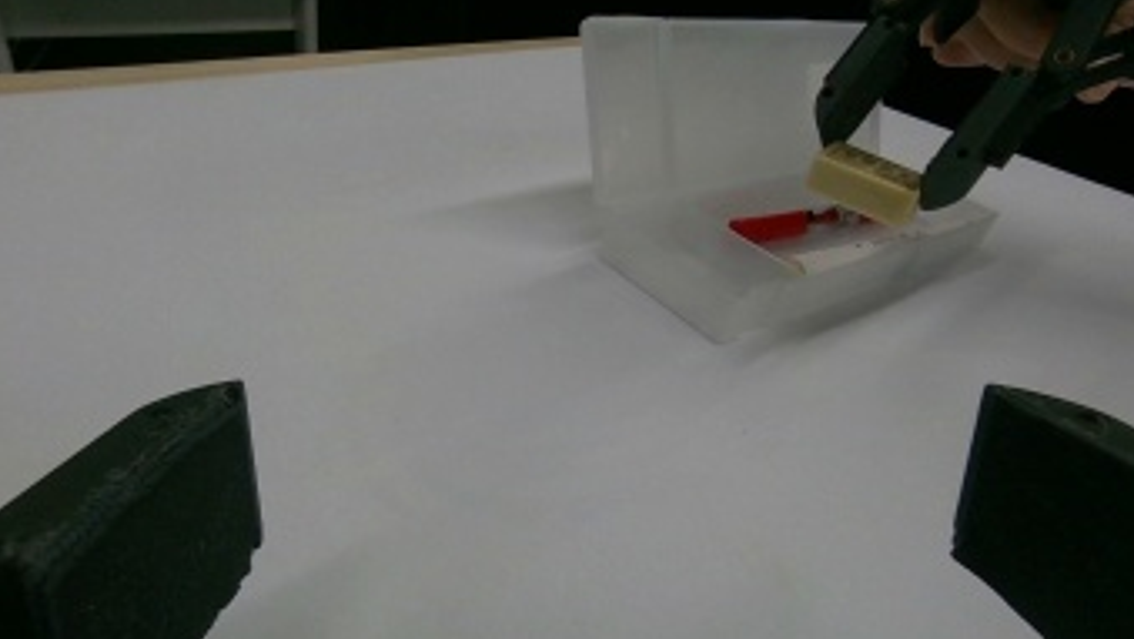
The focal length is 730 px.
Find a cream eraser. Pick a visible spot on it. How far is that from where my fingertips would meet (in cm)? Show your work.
Where the fingertips would meet: pixel (607, 399), depth ≈ 11.2 cm
Cream eraser: pixel (874, 185), depth ≈ 21.4 cm
Forward = object depth - fingertip depth = 21.4 - 11.2 = 10.2 cm
Right of the fingertips ≈ 8.9 cm
Down from the fingertips ≈ -5.7 cm
Distance = √(forward² + right² + down²) = √(10.2² + 8.9² + (-5.7)²) = 14.7 cm
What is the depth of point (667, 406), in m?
0.229
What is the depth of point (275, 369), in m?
0.218
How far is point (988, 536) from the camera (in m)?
0.090
